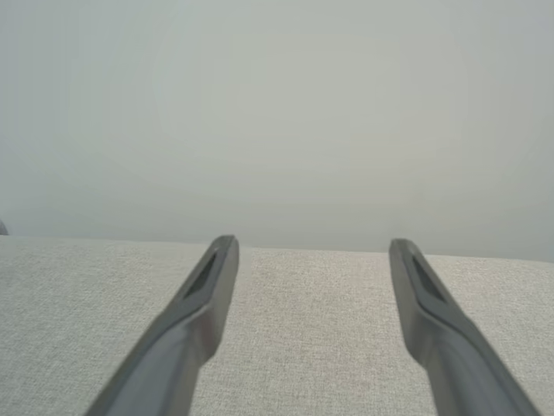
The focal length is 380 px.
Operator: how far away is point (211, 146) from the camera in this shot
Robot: 65.5 centimetres.
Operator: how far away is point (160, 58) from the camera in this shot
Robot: 59.9 centimetres.
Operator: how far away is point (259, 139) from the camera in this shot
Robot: 63.2 centimetres.
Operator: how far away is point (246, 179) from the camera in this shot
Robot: 67.1 centimetres.
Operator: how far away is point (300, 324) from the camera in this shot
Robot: 33.7 centimetres.
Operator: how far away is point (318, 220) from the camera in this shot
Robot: 68.1 centimetres.
